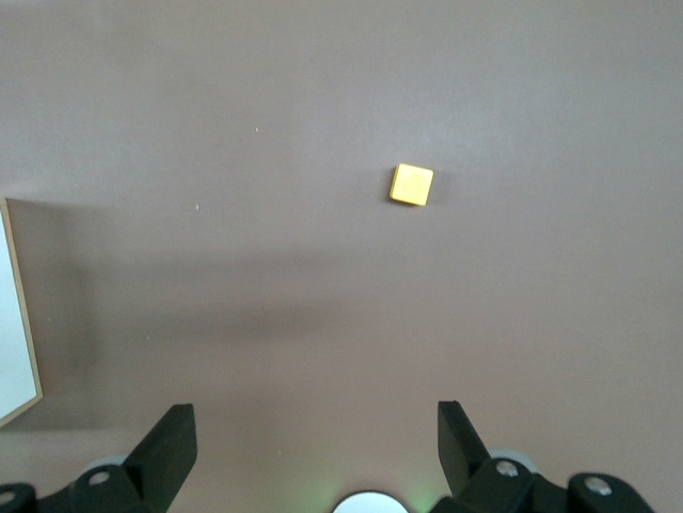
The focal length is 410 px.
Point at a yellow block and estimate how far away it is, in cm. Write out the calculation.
Location: (411, 184)
Edges: (407, 203), (416, 166)
Size in pixels = √((416 - 407)² + (203 - 166)²) = 38 px
Physical size ≈ 5.4 cm
Depth = focal length × physical size / size in pixels = 410 × 5.4 / 38 = 58.3 cm
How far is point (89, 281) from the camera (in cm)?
68.5
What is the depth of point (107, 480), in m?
0.102
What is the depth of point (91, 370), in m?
0.715
